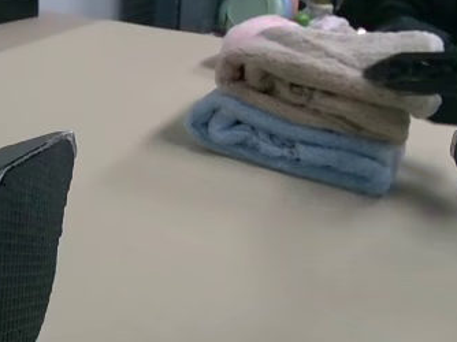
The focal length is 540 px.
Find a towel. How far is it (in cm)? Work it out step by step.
Location: (225, 125)
Endpoints: (190, 113), (394, 176)
Span in pixels = sqrt((394 - 190)^2 + (176 - 113)^2) = 214 px
True span: about 15.2 cm
Distance from the camera = focal length * true span / span in pixels = 540 * 15.2 / 214 = 38.4 cm
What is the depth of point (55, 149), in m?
0.093
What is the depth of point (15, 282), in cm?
7.5
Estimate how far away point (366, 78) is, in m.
0.357
